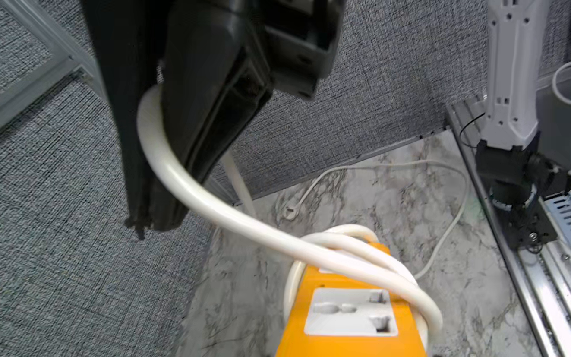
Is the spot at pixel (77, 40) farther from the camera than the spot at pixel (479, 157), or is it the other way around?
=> the spot at pixel (77, 40)
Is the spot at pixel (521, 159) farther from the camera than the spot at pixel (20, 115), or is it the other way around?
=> the spot at pixel (20, 115)
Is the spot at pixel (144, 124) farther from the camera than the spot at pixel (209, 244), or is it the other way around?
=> the spot at pixel (209, 244)
